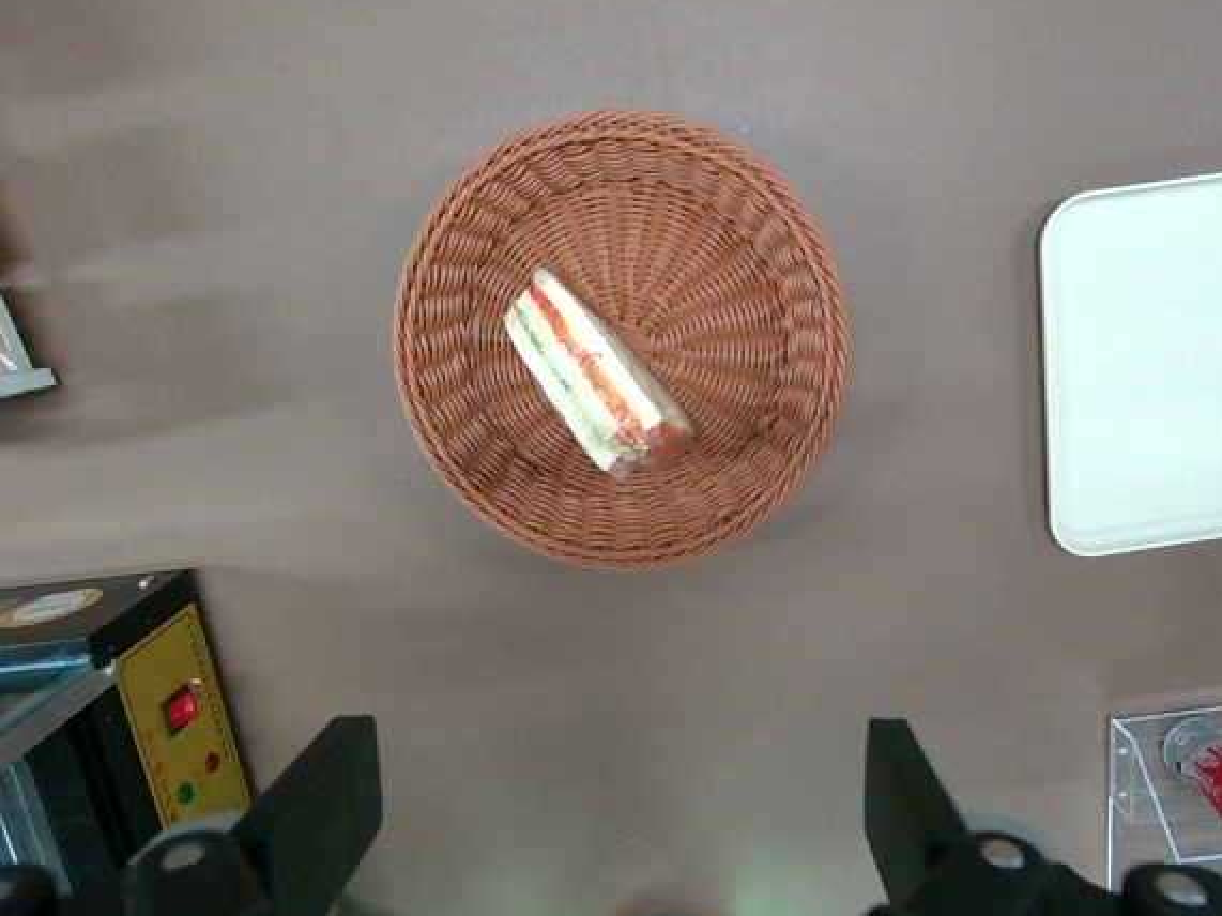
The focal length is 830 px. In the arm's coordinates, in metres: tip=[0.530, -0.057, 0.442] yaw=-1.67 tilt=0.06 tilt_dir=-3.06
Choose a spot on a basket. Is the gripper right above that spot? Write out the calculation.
Basket: at (739, 227)
Where the gripper would land: (659, 431)
Offset right in the image ≈ 0.053 m
Offset up in the image ≈ 0.117 m
Image right, in the arm's axes = (cos(yaw), sin(yaw)) = (cos(-1.67), sin(-1.67)) = (-0.099, -0.995)
Image up, in the arm's axes = (-sin(yaw), cos(yaw)) = (0.995, -0.099)
Move = offset right × image right + offset up × image up = 0.053 × (-0.099, -0.995) + 0.117 × (0.995, -0.099) = (0.111, -0.064) m
Goal = tip + move = (0.530, -0.057) + (0.111, -0.064) = (0.641, -0.121) m
Distance to move = √(0.111² + (-0.064)²) = 0.128 m
Lined up (within 0.02 m)? 0.128 ≥ 0.02, so no
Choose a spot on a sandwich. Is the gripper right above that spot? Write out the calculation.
Sandwich: at (593, 375)
Where the gripper would land: (659, 431)
Offset right in the image ≈ -0.039 m
Offset up in the image ≈ 0.028 m
Image right, in the arm's axes = (cos(yaw), sin(yaw)) = (cos(-1.67), sin(-1.67)) = (-0.099, -0.995)
Image up, in the arm's axes = (-sin(yaw), cos(yaw)) = (0.995, -0.099)
Move = offset right × image right + offset up × image up = -0.039 × (-0.099, -0.995) + 0.028 × (0.995, -0.099) = (0.032, 0.036) m
Goal = tip + move = (0.530, -0.057) + (0.032, 0.036) = (0.562, -0.021) m
Distance to move = √(0.032² + 0.036²) = 0.048 m
Lined up (within 0.02 m)? 0.048 ≥ 0.02, so no
